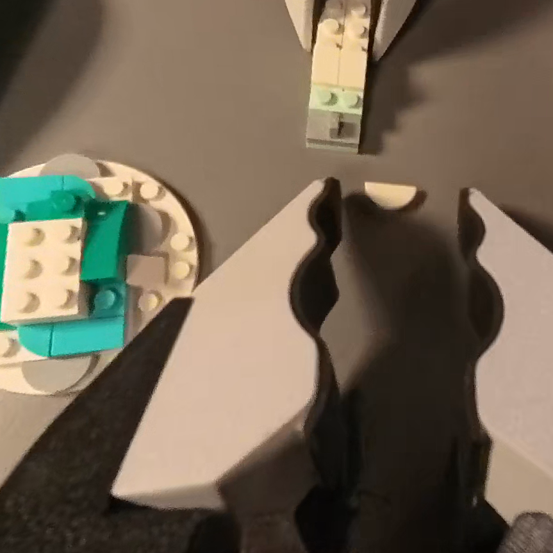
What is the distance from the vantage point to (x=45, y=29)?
179 millimetres

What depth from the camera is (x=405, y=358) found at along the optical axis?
5.57 inches

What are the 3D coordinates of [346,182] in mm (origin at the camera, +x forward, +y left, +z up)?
(157, -23, 30)

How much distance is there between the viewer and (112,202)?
150 mm

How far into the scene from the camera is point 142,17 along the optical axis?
0.18 meters

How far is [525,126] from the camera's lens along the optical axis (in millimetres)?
158

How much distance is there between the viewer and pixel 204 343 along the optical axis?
90 mm

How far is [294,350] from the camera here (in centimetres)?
8.5

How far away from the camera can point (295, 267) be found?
4.03 inches

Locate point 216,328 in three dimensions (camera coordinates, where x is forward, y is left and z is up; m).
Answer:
(0.093, 0.008, -0.008)

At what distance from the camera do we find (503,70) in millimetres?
164
